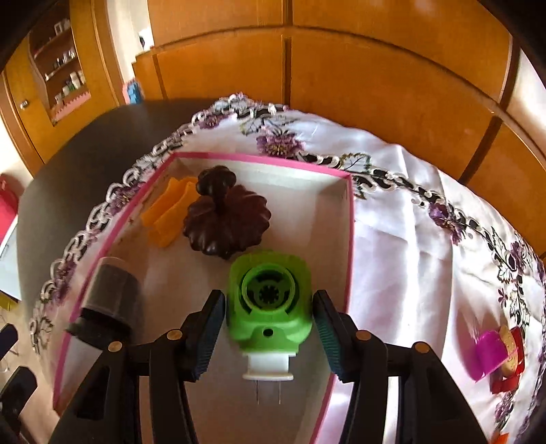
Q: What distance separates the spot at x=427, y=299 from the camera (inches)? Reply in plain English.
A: The z-distance from the camera to the spot at x=427, y=299 is 5.5 in.
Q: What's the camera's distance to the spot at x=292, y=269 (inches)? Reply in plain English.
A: Looking through the camera, the spot at x=292, y=269 is about 4.6 in away.
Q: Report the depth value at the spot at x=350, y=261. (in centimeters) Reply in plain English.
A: Measured from the camera, the spot at x=350, y=261 is 12.6 cm away.
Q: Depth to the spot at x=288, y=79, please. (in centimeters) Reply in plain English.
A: The camera sees the spot at x=288, y=79 at a depth of 30.5 cm.
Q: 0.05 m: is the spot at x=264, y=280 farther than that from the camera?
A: yes
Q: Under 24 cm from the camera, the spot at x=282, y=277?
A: yes
